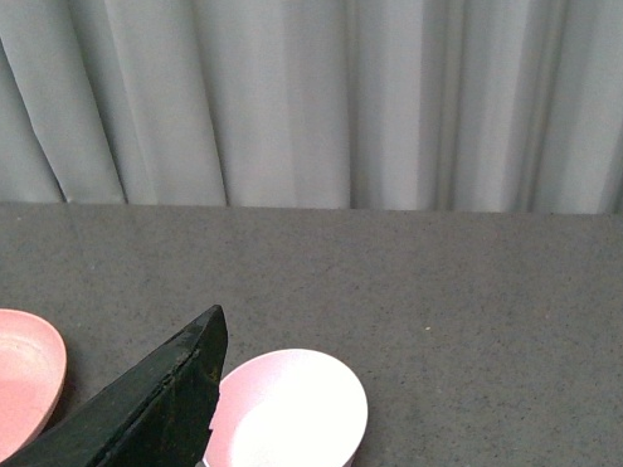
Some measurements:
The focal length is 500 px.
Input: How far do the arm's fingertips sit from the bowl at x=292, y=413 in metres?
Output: 0.36 m
